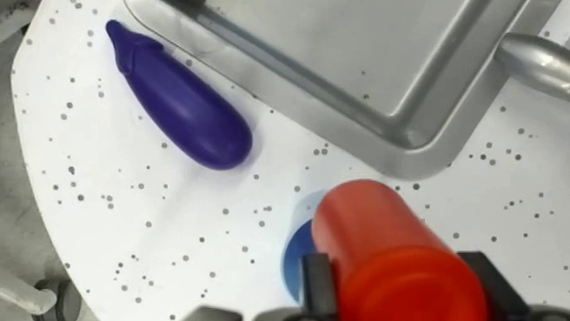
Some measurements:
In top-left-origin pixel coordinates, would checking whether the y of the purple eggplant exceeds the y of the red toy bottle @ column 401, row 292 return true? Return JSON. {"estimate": "no"}
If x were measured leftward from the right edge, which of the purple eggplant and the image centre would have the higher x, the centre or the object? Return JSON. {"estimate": "the object"}
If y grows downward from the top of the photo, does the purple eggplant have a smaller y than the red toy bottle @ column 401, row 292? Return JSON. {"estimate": "yes"}
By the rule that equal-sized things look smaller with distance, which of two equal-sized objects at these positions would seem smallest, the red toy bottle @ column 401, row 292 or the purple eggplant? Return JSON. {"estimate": "the purple eggplant"}
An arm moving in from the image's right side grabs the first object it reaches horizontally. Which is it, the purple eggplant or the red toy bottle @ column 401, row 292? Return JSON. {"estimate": "the red toy bottle"}
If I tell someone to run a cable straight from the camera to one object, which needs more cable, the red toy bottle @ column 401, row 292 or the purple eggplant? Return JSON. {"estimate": "the purple eggplant"}
